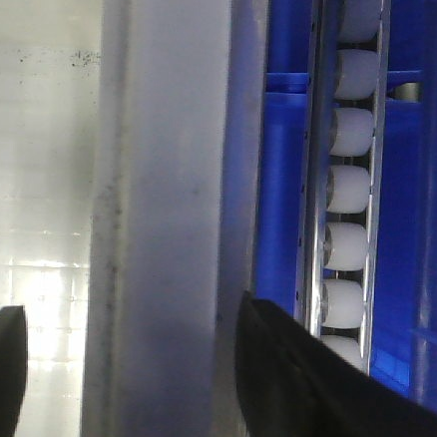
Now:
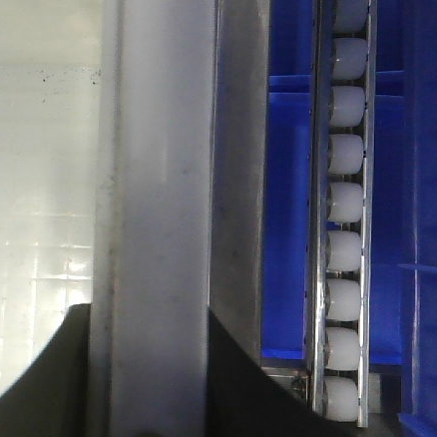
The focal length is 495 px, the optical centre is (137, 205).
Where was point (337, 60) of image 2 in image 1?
[342, 75]
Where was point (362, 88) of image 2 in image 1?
[370, 110]
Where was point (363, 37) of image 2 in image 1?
[373, 48]
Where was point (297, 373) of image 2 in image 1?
hidden
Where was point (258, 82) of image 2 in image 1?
[250, 103]
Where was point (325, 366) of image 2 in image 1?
hidden
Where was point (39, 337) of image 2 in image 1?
out of view
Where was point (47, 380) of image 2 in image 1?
on the gripper
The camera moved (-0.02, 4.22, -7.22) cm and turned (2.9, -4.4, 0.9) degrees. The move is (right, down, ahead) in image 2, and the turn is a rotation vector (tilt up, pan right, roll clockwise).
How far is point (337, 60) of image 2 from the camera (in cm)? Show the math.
Match in image 1: (342, 75)
Lens distortion: small
With the camera's turn undone = (342, 75) rotated by (-2.9, 4.4, -0.9) degrees = (383, 94)
Shift in x = 383 - 337 = 46 px
Pixels from centre = 383 - 137 = 246 px
Depth = (focal length * move right - pixels from centre * move ahead) / shift = (495 * (-0.02) - 246 * (-7.22)) / 46 = (-9.9 - (-1776.12)) / 46 = 1766.22 / 46 = 38.4 cm
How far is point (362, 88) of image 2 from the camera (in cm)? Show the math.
Match in image 1: (370, 110)
Lens distortion: small
With the camera's turn undone = (370, 110) rotated by (-2.9, 4.4, -0.9) degrees = (415, 128)
Shift in x = 415 - 362 = 53 px
Pixels from centre = 415 - 137 = 278 px
Depth = (focal length * move right - pixels from centre * move ahead) / shift = (495 * (-0.02) - 278 * (-7.22)) / 53 = (-9.9 - (-2007.16)) / 53 = 1997.26 / 53 = 37.7 cm
